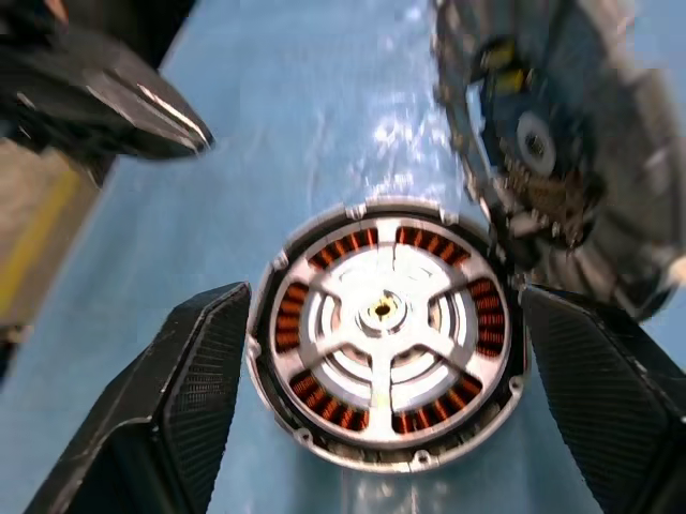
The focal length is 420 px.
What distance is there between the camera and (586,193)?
0.271 feet

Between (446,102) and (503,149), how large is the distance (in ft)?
0.091

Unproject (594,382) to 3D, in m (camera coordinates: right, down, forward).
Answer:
(0.044, 0.021, 0.073)

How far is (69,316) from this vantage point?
211 millimetres

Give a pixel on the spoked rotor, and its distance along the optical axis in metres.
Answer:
[384,311], 0.141 metres

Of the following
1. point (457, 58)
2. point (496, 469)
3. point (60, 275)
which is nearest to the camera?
point (457, 58)

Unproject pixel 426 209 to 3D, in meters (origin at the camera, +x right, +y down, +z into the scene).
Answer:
(0.030, -0.018, 0.148)

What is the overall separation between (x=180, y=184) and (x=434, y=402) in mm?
193

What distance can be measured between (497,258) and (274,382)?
8.1cm

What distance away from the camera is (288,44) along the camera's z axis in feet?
0.991

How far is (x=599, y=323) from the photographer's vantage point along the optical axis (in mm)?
73

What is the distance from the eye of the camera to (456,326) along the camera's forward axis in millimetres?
134

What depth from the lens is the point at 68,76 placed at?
0.117 meters

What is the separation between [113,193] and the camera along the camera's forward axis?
0.256m

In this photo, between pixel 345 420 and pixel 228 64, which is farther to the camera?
pixel 228 64

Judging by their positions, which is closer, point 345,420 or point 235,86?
point 345,420

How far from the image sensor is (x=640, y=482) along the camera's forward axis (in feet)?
0.205

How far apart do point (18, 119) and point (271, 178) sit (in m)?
0.124
